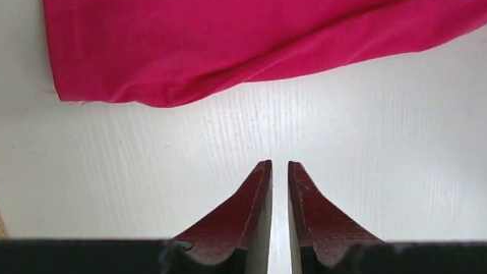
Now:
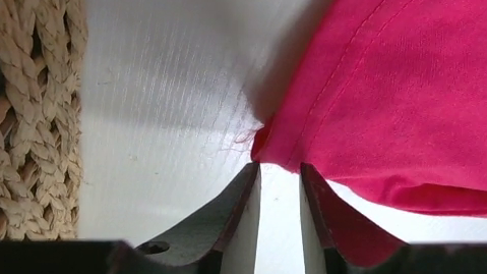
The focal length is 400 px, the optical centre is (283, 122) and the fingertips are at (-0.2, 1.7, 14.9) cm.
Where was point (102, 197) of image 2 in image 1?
[10, 190]
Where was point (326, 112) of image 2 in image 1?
[81, 51]
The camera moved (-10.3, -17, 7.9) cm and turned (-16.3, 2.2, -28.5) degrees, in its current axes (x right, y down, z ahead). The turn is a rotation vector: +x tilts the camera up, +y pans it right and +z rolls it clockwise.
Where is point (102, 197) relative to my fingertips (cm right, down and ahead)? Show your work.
Match in image 1: (10, 190)
Lens distortion: small
With the camera's turn undone = (10, 190) rotated by (16.3, -2.2, 28.5) degrees = (5, -72)
Disparity in y = -72 − 197 = -269 px
Pixels from centre = -72 − 122 = -194 px
Depth = (focal length × move down − pixels from centre × move ahead) / disparity = (400 × (-17) − (-194) × 7.9) / (-269) = (-6800 − (-1532.6)) / (-269) = -5267.4 / (-269) = 19.6 cm
Right of the camera = (x − centre x) × depth / focal length = (102 − 283) × 19.6 / 400 = -8.9 cm
Down from the camera = (y − centre y) × depth / focal length = (197 − 122) × 19.6 / 400 = 3.7 cm
From the fingertips = (right, down, depth) − fingertips = (-8.9, 3.7, 19.6) − (-0.2, 1.7, 14.9) = (-8.7, 2.0, 4.7) cm
If I closed now, would that point be between the fingertips? no
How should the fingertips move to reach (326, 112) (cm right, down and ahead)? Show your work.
Match in image 1: (81, 51)
Lens distortion: small
With the camera's turn undone = (81, 51) rotated by (16.3, -2.2, 28.5) degrees = (131, -186)
Disparity in y = -186 − 112 = -298 px
Pixels from centre = -186 − 122 = -308 px
Depth = (focal length × move down − pixels from centre × move ahead) / disparity = (400 × (-17) − (-308) × 7.9) / (-298) = (-6800 − (-2433.2)) / (-298) = -4366.8 / (-298) = 14.7 cm
Right of the camera = (x − centre x) × depth / focal length = (326 − 283) × 14.7 / 400 = 1.6 cm
Down from the camera = (y − centre y) × depth / focal length = (112 − 122) × 14.7 / 400 = -0.4 cm
From the fingertips = (right, down, depth) − fingertips = (1.6, -0.4, 14.7) − (-0.2, 1.7, 14.9) = (1.8, -2.1, -0.2) cm
If I closed now, would that point be between the fingertips? maybe
